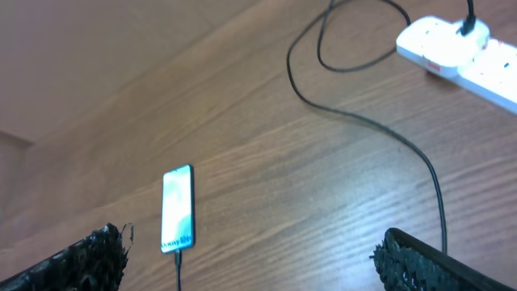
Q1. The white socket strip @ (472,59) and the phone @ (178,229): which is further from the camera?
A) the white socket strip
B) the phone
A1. B

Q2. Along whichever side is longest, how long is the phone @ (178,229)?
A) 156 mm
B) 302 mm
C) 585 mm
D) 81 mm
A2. A

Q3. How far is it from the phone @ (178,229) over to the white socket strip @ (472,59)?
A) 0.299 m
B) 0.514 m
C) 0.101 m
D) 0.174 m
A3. B

